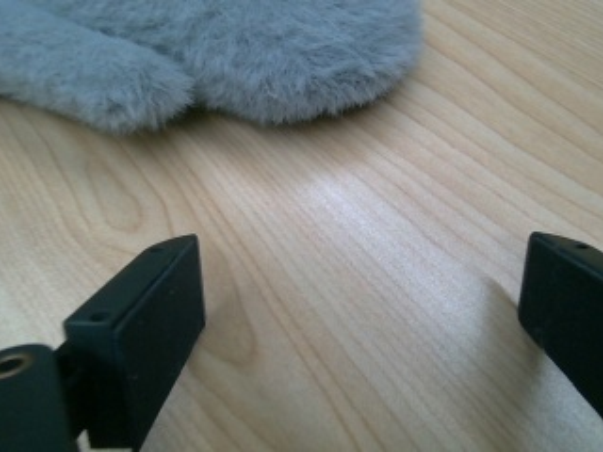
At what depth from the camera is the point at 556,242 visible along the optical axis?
77 millimetres

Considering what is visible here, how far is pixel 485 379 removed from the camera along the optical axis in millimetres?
94

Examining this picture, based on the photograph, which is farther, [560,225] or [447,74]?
[447,74]

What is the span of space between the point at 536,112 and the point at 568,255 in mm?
78

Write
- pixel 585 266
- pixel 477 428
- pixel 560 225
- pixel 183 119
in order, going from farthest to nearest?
pixel 183 119
pixel 560 225
pixel 477 428
pixel 585 266

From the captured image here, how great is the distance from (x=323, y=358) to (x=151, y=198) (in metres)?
0.067

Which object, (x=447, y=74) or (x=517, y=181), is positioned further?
(x=447, y=74)

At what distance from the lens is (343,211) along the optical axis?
0.383 ft

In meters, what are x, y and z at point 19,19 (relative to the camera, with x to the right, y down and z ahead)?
(-0.086, -0.063, 0.130)

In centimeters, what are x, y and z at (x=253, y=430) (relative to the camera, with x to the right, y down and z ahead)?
(-1.1, 4.6, 9.2)

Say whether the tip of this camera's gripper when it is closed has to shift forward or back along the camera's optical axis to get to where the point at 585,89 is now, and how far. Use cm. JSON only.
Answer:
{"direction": "forward", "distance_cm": 2.2}

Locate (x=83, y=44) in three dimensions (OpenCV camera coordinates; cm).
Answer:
(-6.5, -5.4, 12.5)

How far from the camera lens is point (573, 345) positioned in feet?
0.229

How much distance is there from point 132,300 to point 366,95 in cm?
9.5

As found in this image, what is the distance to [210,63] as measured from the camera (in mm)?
125

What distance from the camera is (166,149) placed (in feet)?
0.428

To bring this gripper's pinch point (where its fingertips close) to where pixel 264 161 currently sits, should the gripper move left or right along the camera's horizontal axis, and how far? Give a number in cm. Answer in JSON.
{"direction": "left", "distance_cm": 2.7}

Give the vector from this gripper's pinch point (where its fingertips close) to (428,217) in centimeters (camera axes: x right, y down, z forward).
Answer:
(2.1, -0.9, 0.3)

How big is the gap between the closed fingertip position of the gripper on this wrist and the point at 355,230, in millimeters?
6

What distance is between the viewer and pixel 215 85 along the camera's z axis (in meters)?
0.127

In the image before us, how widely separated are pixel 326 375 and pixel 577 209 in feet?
0.279

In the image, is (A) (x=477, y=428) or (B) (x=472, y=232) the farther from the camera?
(B) (x=472, y=232)

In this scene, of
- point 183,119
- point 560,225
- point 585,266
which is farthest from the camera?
point 183,119

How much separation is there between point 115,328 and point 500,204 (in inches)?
4.04

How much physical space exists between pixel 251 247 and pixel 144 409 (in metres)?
0.054

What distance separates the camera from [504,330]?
9.9cm

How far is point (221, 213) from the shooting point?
119mm
